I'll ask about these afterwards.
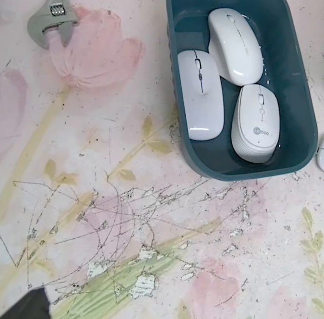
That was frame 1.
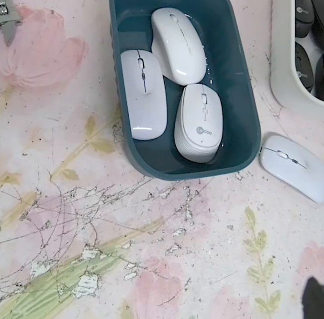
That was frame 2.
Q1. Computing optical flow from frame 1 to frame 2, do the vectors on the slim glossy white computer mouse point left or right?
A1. left

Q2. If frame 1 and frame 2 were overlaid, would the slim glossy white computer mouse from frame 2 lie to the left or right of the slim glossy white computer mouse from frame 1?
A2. left

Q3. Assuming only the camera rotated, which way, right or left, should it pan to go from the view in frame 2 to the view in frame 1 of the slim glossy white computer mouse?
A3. left

